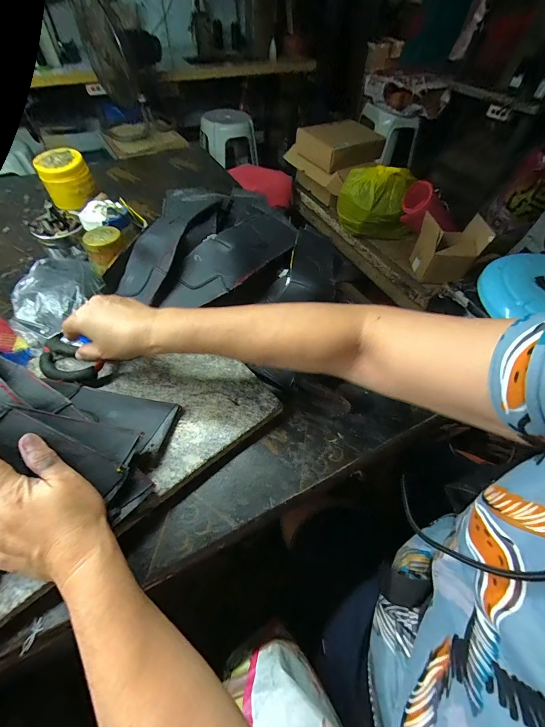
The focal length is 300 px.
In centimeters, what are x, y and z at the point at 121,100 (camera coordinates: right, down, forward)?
(-73.4, -127.8, 147.9)

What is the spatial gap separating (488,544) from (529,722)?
8.9cm

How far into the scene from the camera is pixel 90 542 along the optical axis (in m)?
0.250

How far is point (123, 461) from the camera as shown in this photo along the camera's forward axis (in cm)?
30.1

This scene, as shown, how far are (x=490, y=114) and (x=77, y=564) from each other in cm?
225.3

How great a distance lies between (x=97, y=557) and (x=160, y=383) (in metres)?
0.200

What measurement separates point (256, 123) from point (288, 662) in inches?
114.65

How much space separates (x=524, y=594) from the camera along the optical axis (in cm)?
19.2

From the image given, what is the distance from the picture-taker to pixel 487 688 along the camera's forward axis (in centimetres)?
17.7

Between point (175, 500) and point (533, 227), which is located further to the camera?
point (533, 227)

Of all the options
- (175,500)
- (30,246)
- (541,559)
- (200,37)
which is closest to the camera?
(541,559)

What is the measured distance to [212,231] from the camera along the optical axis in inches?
18.68

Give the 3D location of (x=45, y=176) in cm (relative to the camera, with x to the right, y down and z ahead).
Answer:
(-46.5, -38.3, 62.3)

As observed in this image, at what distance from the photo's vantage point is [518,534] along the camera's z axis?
20.6cm

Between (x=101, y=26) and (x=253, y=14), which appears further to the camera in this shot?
(x=253, y=14)

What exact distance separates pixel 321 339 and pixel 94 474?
0.827 ft

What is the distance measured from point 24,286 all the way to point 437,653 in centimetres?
63.0

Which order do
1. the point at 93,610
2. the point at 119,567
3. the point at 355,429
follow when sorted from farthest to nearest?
the point at 355,429 > the point at 119,567 > the point at 93,610

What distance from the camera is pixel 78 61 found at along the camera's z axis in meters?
1.620

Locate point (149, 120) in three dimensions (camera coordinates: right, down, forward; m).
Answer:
(-0.621, -1.229, 1.535)

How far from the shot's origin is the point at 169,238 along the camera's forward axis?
0.433 metres

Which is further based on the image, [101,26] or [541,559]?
[101,26]

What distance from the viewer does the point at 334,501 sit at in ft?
1.855
